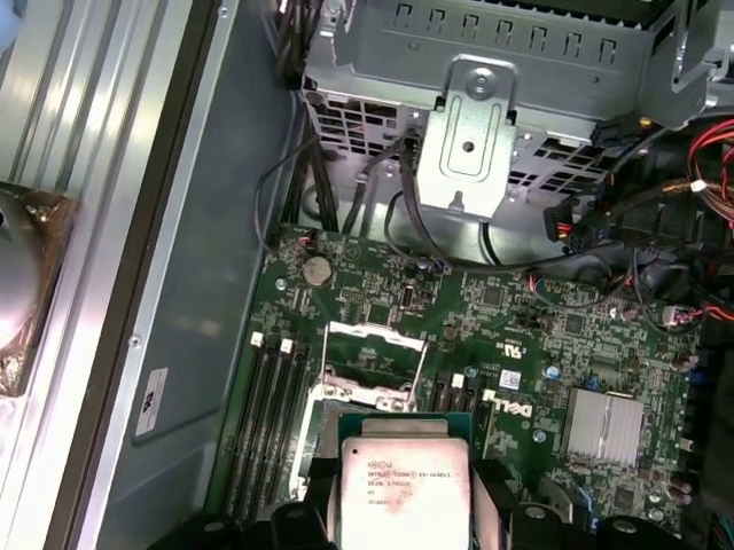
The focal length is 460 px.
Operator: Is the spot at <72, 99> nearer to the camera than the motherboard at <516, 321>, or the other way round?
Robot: The motherboard at <516, 321>
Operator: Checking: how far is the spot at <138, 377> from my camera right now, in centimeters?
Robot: 17.1cm
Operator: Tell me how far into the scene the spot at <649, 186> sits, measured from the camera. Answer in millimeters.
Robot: 235mm
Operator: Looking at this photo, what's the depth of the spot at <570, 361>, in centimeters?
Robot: 30.8cm
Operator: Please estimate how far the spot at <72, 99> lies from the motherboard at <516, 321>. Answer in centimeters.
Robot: 39.4cm
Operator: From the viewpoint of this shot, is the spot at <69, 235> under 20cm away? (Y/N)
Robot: N
